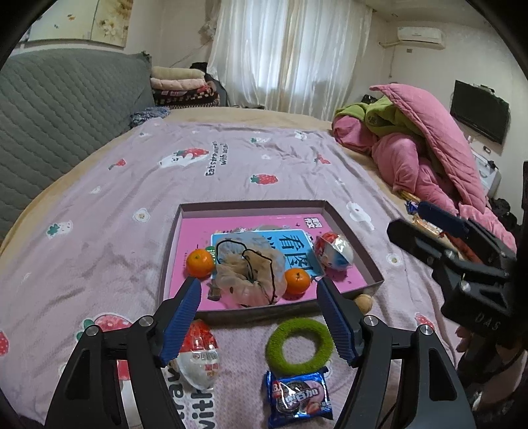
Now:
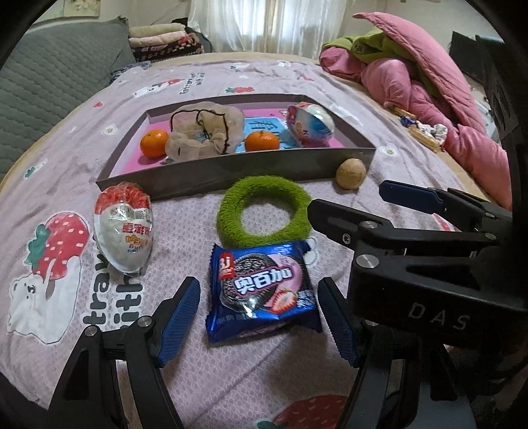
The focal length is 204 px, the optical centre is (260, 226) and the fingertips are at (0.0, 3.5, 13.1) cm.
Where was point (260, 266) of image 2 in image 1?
[299, 388]
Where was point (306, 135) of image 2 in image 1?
[330, 266]
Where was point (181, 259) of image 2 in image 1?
[239, 376]
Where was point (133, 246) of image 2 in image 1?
[212, 377]
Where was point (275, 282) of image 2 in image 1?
[308, 397]
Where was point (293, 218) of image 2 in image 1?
[318, 350]
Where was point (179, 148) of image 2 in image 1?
[231, 287]
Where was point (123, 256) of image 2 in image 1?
[204, 383]
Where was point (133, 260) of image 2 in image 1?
[210, 384]
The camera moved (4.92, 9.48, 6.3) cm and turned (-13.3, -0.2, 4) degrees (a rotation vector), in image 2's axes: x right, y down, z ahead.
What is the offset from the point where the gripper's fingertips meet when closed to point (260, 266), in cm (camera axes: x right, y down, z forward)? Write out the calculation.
Same point in image 1: (299, 388)
Lens distortion: too large to triangulate
Depth: about 12.2 cm
Right of the camera = (x - centre x) * depth / focal length = (260 - 260) * 12.2 / 204 = 0.0 cm
Down from the camera = (y - centre y) * depth / focal length = (266 - 226) * 12.2 / 204 = 2.4 cm
Offset = (right, down, depth) - fingertips = (0.0, 2.4, 12.2) - (0.0, 3.5, 13.1) = (0.0, -1.1, -0.9) cm
Is that point where the fingertips would close? maybe
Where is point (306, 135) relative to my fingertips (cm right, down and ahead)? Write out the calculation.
Same point in image 1: (330, 266)
Lens distortion: too large to triangulate
Depth: about 22.4 cm
Right of the camera: about 5.5 cm
Down from the camera: about -11.0 cm
Offset = (right, down, depth) - fingertips = (5.5, -11.0, 22.4) - (0.0, 3.5, 13.1) = (5.5, -14.5, 9.3) cm
Is that point where the fingertips would close? no
